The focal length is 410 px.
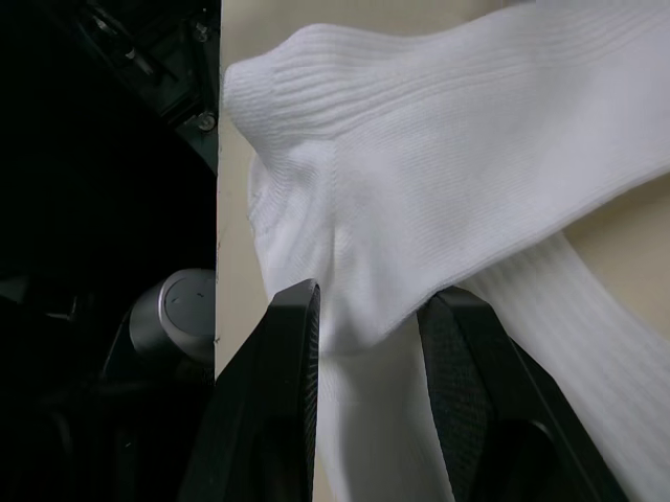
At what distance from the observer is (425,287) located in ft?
0.306

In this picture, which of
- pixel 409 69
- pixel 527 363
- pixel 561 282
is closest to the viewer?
pixel 527 363

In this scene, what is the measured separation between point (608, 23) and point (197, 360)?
319 millimetres

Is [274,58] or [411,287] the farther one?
[274,58]

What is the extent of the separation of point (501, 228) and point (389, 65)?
0.204ft

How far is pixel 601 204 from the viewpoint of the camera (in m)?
0.096

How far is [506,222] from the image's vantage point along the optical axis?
0.313 ft

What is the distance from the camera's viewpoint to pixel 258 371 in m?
0.065

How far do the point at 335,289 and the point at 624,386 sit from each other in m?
0.070

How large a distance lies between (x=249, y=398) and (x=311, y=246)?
68 millimetres

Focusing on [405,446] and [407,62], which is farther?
[407,62]

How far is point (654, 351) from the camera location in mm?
82

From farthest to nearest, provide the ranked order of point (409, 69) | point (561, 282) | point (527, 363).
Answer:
point (409, 69) > point (561, 282) > point (527, 363)

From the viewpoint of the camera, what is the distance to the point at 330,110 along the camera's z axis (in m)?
0.121

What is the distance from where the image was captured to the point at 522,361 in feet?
0.217

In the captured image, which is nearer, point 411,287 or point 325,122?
point 411,287

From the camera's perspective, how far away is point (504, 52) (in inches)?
4.67

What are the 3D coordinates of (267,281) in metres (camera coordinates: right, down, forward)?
(-0.022, 0.011, 0.134)

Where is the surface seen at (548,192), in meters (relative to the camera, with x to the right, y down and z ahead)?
(0.051, -0.014, 0.097)

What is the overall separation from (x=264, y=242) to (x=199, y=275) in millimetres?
226

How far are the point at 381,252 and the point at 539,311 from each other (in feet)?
0.129

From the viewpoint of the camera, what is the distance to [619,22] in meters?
0.120

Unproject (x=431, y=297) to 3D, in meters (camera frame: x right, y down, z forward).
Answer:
(0.022, 0.011, 0.092)
